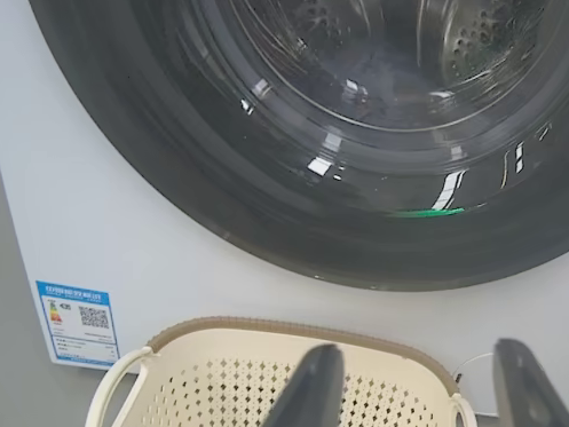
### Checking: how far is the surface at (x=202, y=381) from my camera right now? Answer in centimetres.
Approx. 54 centimetres.

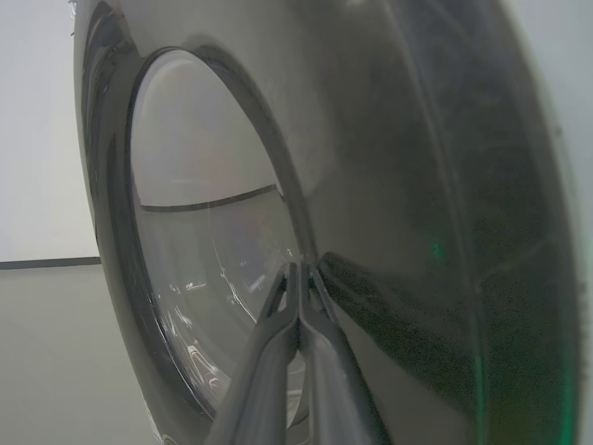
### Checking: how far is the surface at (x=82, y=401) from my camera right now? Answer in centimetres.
Approx. 60 centimetres.

